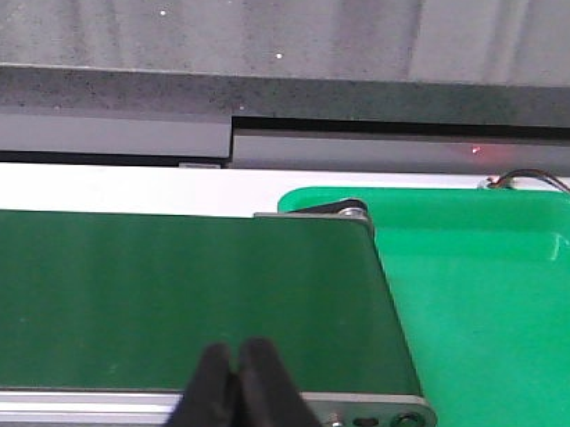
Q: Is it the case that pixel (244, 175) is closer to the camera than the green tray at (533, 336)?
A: No.
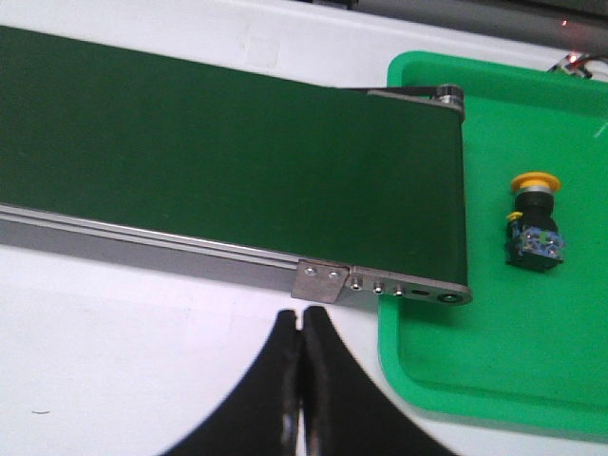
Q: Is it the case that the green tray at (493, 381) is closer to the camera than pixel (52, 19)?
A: Yes.
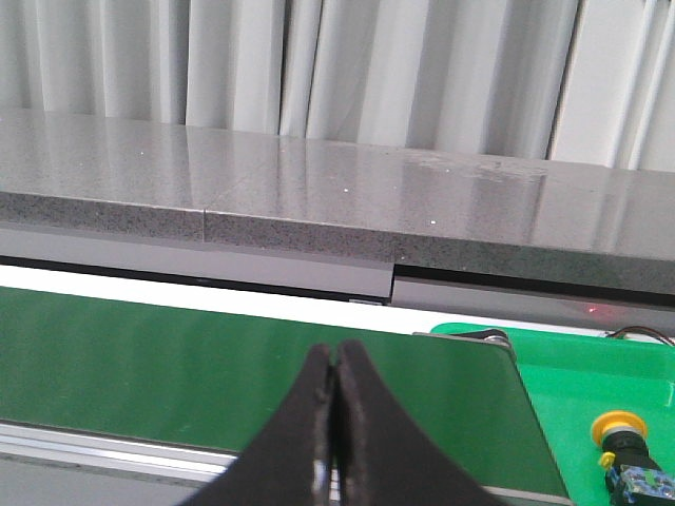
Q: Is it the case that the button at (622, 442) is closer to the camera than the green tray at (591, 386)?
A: Yes.
